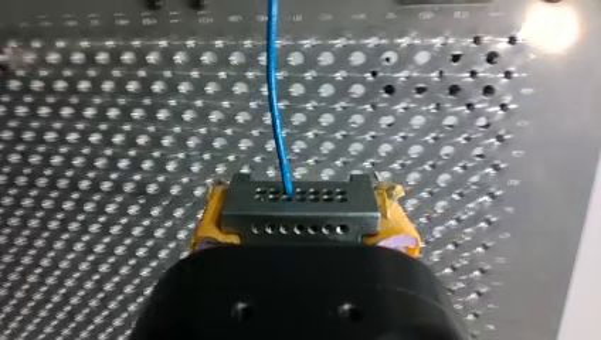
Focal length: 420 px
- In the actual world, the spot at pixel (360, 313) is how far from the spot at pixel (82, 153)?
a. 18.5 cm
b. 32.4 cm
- b.
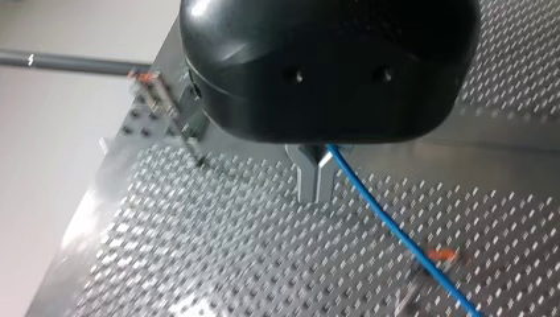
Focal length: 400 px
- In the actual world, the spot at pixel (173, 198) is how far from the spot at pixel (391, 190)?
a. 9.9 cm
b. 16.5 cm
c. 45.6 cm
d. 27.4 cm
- d.
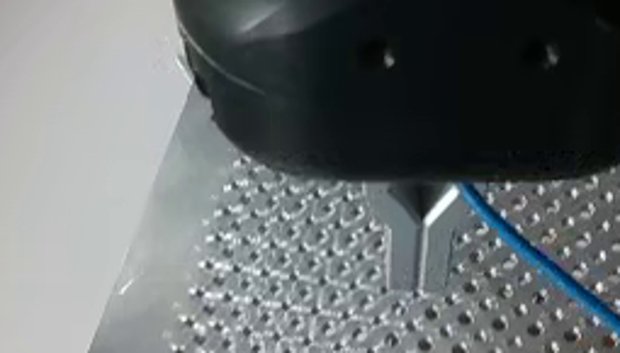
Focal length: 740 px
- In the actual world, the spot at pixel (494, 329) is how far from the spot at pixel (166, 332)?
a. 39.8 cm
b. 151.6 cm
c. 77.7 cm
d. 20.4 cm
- d.
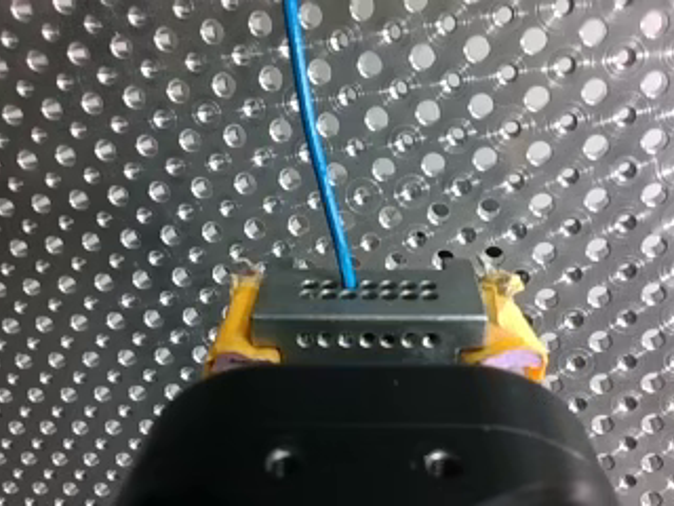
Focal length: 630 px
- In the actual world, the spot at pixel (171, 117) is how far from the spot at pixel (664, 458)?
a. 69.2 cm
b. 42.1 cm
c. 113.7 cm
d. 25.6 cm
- d.
